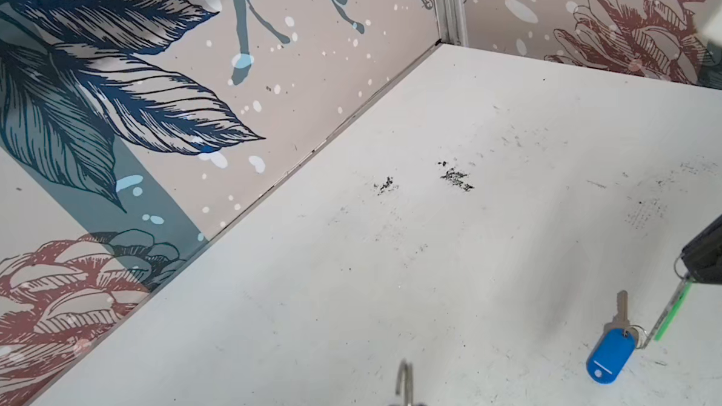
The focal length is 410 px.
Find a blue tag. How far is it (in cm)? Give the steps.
Location: (618, 344)
Opposite edges: (594, 380), (627, 329)
Span in the image = sqrt((627 - 594)**2 + (380 - 329)**2) = 61 px
True span ~ 4.9 cm
Distance = focal length * true span / span in the image = 410 * 4.9 / 61 = 32.9 cm
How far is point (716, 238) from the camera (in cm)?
18.9
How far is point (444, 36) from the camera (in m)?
0.822
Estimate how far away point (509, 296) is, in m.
0.390
